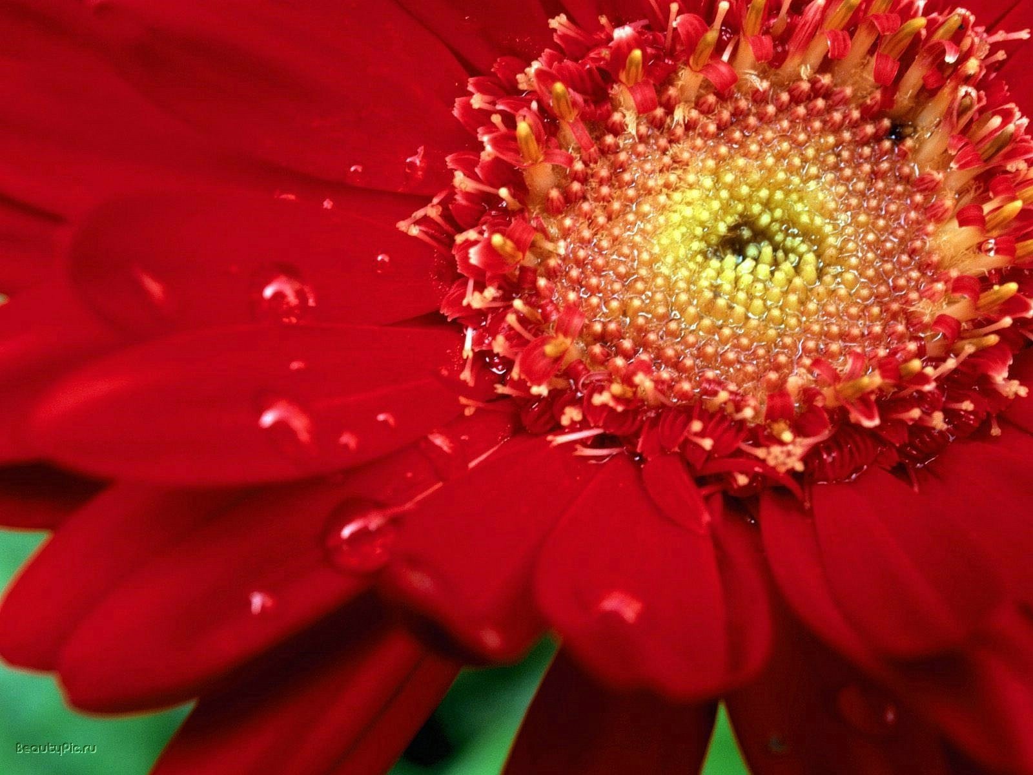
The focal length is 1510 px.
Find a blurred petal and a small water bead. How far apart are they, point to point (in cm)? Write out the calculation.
Blurred petal: pixel (250, 403), depth ~ 8.1 cm
Small water bead: pixel (361, 535), depth ~ 8.3 cm
Difference across the image ~ 0.9 cm
Depth difference = 8.3 - 8.1 = 0.2 cm
Distance = sqrt(difference across the image**2 + depth difference**2) = sqrt(0.9**2 + 0.2**2) = 0.9 cm
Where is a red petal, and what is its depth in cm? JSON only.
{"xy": [241, 584], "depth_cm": 7.9}
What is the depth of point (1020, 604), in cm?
8.2
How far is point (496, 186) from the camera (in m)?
0.11
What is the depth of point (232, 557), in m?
0.08
